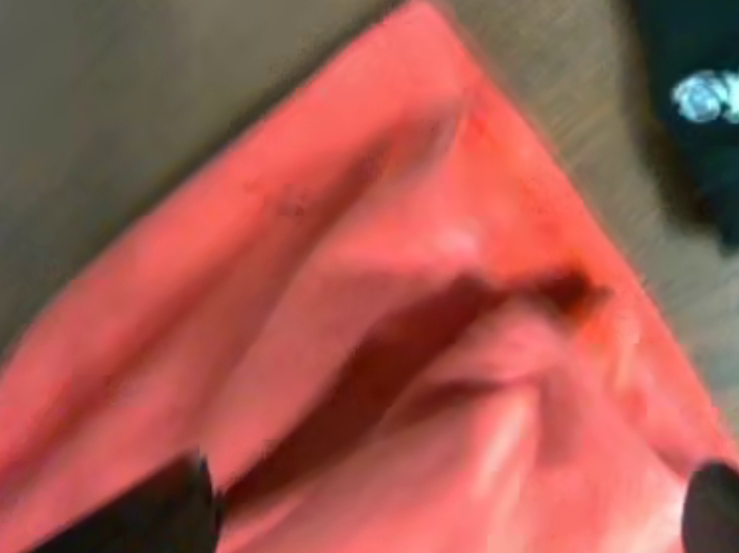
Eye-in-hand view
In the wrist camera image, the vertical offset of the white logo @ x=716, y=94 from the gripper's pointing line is 4 cm up.
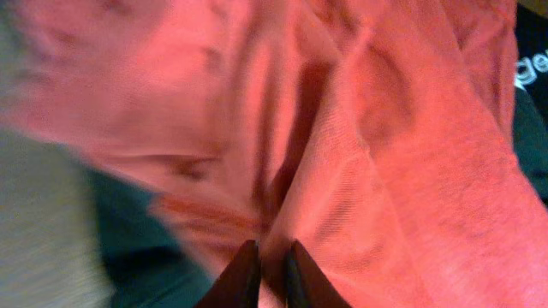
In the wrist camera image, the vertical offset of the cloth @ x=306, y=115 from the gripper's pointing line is 4 cm up.
